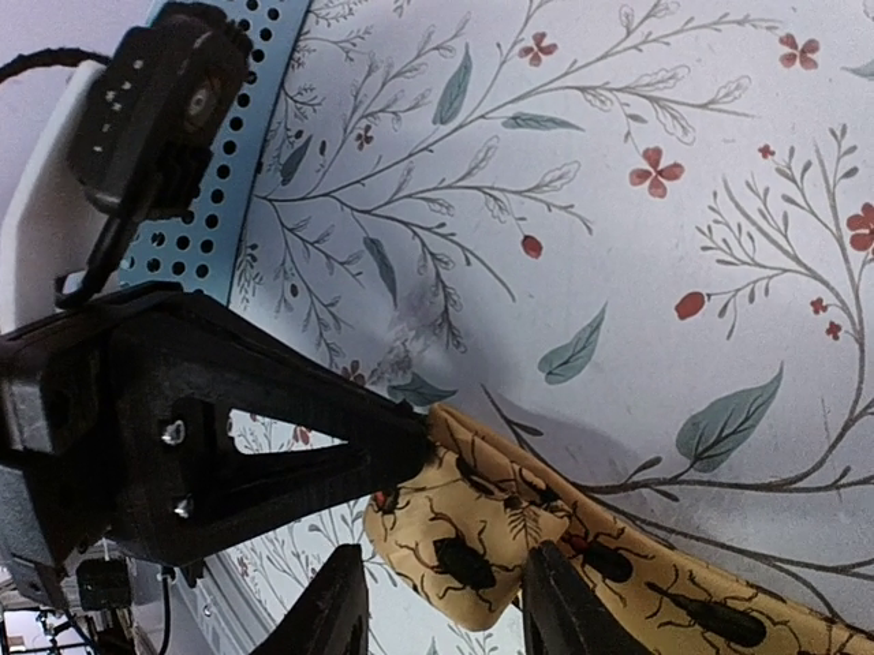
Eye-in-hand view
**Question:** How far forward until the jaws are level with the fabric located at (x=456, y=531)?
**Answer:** The fabric located at (x=456, y=531): 15 millimeters.

